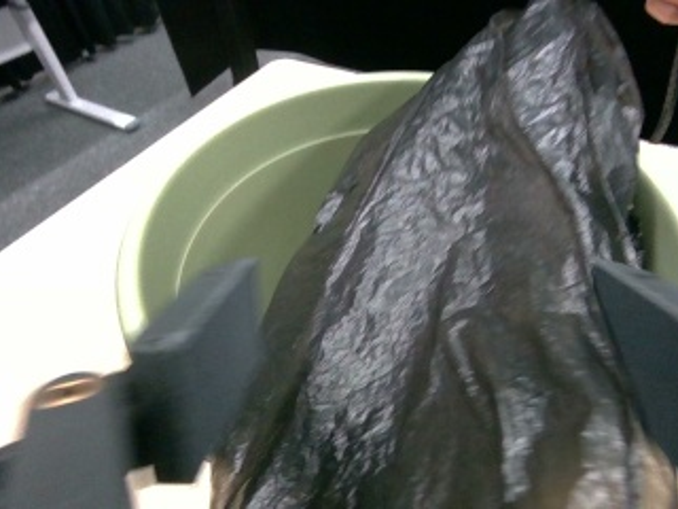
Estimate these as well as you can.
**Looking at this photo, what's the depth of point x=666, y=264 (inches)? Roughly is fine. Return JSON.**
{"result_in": 6}

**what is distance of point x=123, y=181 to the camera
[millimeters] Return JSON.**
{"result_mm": 534}

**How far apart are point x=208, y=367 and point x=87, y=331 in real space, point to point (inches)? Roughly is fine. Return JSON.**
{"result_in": 15}

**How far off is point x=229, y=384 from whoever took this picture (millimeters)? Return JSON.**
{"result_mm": 83}

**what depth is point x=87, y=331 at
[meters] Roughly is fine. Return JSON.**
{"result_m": 0.40}

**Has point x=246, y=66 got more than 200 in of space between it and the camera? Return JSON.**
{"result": false}

